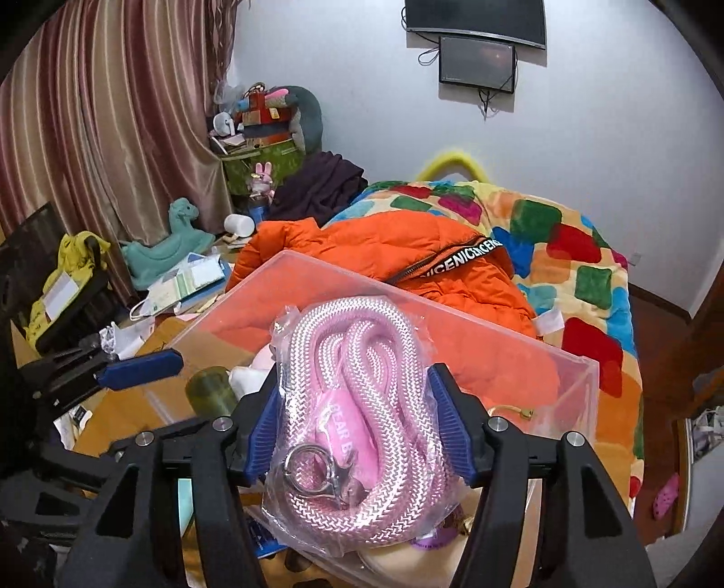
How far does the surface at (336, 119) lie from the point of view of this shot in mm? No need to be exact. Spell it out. one thousand five hundred seven millimetres
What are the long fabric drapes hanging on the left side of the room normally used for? They are normally used to cover a window, blocking light and providing privacy.
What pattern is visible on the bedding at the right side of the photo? The bedding has a pattern of multicoloured, block-like patches.
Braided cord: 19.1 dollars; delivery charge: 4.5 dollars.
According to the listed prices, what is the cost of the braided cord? The braided cord costs 19.1 dollars.
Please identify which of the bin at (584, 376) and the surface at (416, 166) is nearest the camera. the bin at (584, 376)
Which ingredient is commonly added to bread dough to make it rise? Yeast.
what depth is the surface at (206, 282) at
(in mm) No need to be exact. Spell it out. six hundred ninety-nine millimetres
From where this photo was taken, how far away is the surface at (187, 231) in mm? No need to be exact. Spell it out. one thousand five hundred sixteen millimetres
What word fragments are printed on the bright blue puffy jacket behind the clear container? The puffy jacket is orange rather than blue, and the visible white lettering includes "ENICE".
